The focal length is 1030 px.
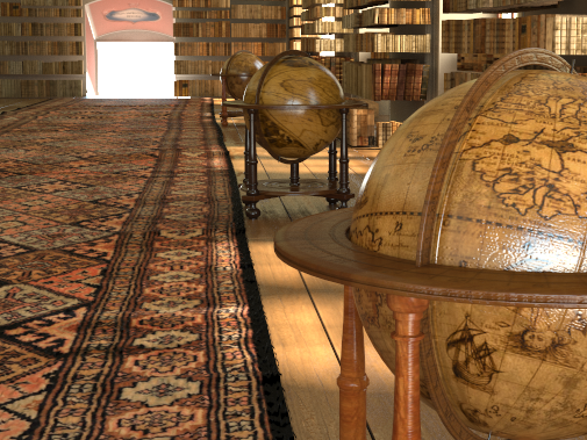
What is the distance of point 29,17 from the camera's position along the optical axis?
31690mm

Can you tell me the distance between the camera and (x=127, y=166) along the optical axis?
12670 mm

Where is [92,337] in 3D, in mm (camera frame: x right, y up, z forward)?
(-983, -574, 5188)

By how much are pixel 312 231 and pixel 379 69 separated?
41.6 ft

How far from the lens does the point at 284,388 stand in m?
4.45

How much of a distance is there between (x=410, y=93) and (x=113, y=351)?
1077 centimetres

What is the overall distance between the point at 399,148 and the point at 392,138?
10 centimetres

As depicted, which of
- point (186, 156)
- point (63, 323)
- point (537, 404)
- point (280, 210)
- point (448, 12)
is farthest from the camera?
point (186, 156)

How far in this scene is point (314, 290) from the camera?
621cm

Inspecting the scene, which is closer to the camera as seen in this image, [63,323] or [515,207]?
[515,207]

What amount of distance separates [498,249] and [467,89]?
0.45 meters

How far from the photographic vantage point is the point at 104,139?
16.4m

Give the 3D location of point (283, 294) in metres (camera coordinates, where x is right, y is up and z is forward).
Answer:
(-0.06, -0.44, 6.14)

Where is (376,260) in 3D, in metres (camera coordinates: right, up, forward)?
(0.18, -0.09, 2.22)

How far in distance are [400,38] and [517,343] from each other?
13205 millimetres

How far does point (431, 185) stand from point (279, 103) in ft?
21.7

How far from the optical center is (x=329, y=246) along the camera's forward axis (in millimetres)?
2383

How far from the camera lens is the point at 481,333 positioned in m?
2.17

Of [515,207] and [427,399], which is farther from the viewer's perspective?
[427,399]

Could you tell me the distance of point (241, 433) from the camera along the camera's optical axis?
386cm

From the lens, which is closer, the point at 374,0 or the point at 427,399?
the point at 427,399

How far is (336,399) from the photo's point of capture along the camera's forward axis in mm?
4288

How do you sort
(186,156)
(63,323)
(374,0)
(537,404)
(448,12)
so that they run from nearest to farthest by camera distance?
(537,404)
(63,323)
(448,12)
(186,156)
(374,0)
